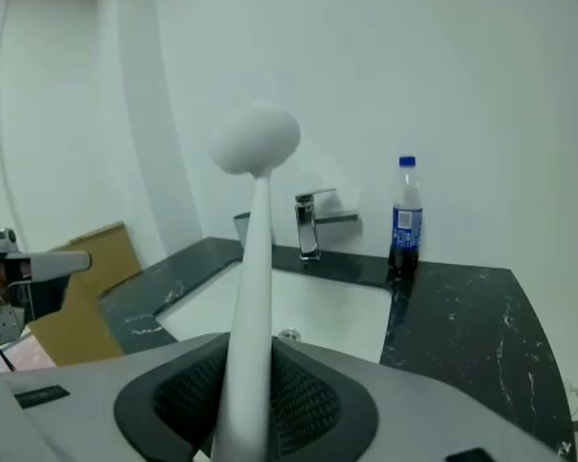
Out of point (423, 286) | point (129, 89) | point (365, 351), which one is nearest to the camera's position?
point (365, 351)

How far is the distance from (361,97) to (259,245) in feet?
1.625

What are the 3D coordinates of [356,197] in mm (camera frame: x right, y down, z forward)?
(185, -91, 533)

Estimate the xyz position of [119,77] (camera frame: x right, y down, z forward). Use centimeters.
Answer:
(-66.9, -66.0, 49.4)

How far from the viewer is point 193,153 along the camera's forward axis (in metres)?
0.739

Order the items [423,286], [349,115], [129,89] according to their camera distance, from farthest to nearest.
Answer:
[129,89]
[349,115]
[423,286]

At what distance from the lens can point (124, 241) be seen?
871mm

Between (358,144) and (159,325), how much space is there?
65.6 cm

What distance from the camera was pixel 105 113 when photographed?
2.070 ft

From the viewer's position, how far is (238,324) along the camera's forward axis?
0.316ft

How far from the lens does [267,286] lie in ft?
0.383

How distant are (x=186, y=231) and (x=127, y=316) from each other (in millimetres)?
511

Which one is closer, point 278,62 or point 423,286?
point 423,286

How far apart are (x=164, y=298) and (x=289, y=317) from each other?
0.343 metres

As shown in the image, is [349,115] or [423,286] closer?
[423,286]

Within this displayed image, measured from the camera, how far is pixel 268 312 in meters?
0.105

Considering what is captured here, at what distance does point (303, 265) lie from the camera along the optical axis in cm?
56.3

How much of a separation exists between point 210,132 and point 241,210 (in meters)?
0.329

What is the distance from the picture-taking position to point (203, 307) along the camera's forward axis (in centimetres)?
45.0

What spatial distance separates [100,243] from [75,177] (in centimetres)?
38.7

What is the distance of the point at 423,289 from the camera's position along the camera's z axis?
405 millimetres

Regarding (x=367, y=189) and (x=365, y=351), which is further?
(x=367, y=189)

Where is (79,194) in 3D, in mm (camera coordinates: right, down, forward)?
(-1076, -198, 658)
